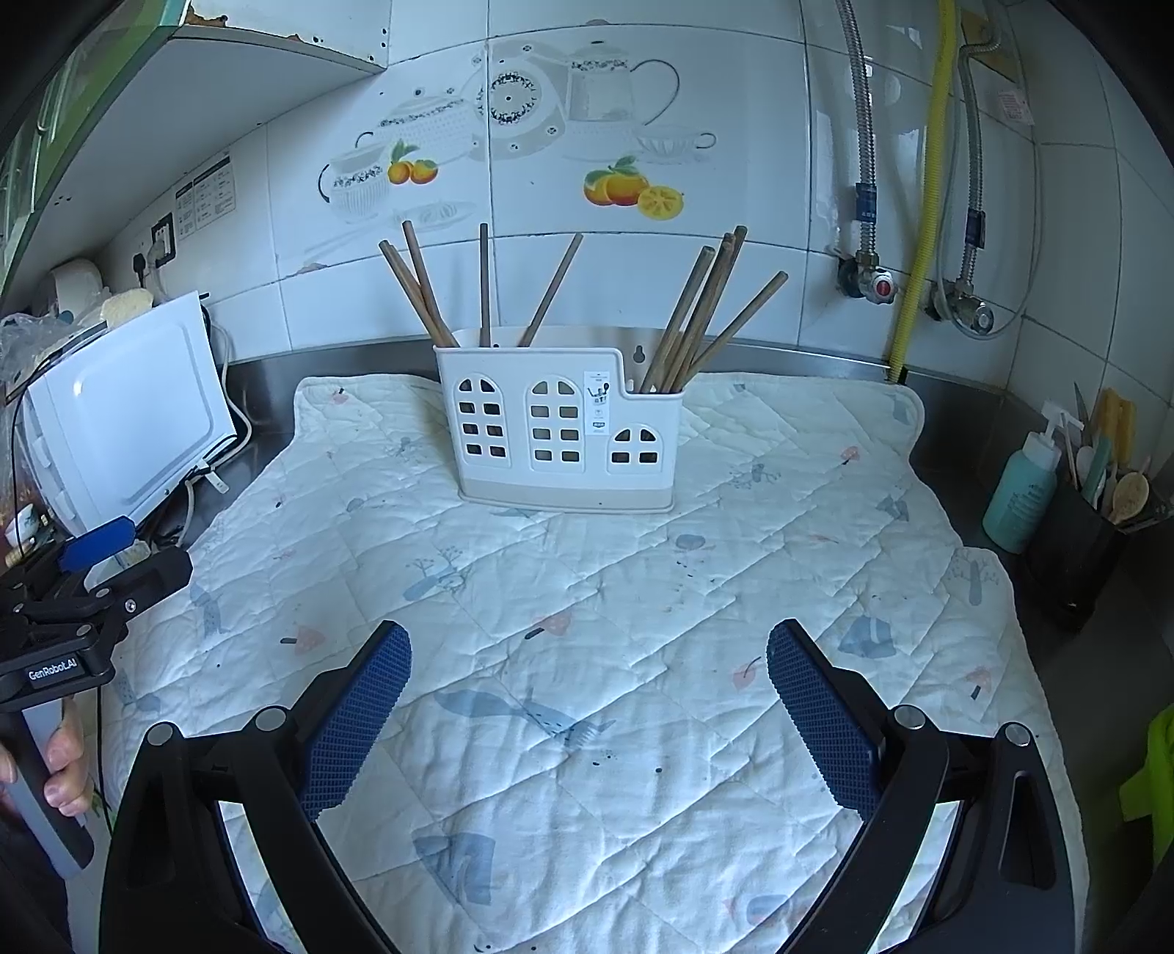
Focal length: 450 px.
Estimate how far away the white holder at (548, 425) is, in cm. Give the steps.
Physical size ≈ 18.6 cm
Opposite edges: (448, 418), (679, 418)
Size in pixels = 679 − 448 = 231 px
Distance = focal length × physical size ÷ size in pixels = 450 × 18.6 ÷ 231 = 36.2 cm
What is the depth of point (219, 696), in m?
0.213
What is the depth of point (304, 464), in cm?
46.7
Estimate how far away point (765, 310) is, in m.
0.422
